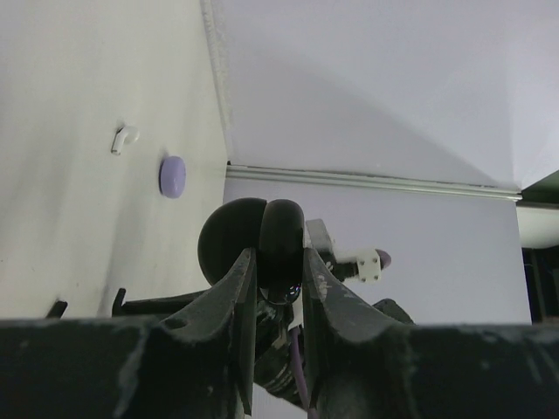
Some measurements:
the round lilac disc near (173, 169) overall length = 47mm
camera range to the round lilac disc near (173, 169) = 380mm
